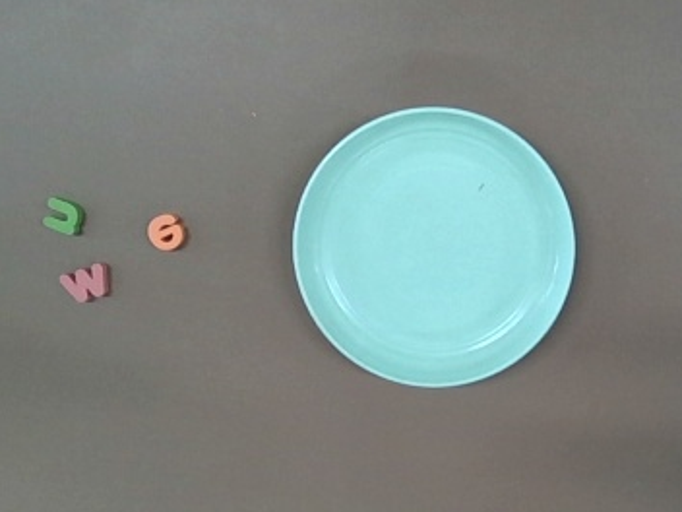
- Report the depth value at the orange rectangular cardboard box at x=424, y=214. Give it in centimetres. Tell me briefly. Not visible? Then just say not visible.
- not visible
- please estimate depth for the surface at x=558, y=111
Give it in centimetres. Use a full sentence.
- The distance between the camera and the surface at x=558, y=111 comes out to 52.2cm.
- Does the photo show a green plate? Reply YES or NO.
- YES
